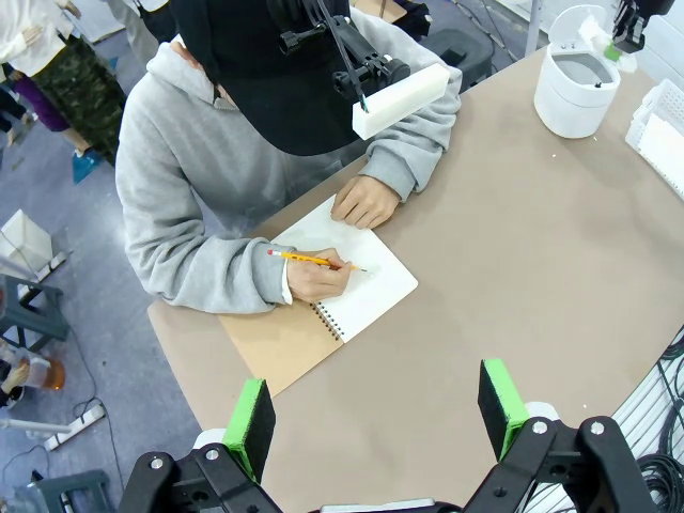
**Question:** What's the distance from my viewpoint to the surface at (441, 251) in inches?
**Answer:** ~22.7 in

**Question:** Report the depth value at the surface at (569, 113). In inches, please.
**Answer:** ~21.7 in

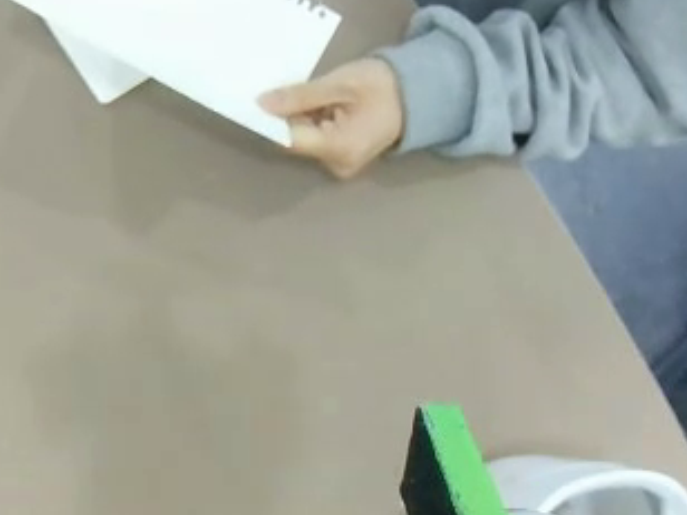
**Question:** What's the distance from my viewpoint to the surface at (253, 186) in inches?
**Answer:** ~21.8 in

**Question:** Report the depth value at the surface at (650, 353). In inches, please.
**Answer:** ~62.8 in

